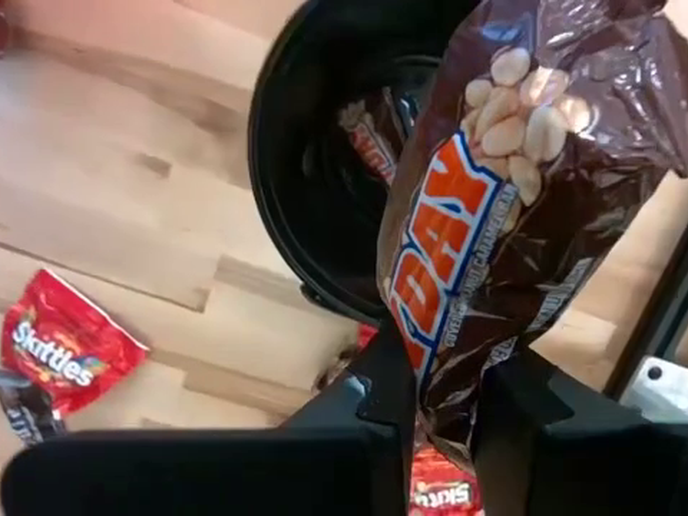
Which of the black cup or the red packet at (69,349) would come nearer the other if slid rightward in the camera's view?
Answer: the red packet
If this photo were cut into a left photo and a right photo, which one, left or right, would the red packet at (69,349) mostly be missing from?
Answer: right
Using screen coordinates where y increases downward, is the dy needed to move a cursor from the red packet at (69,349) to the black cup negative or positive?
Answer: negative
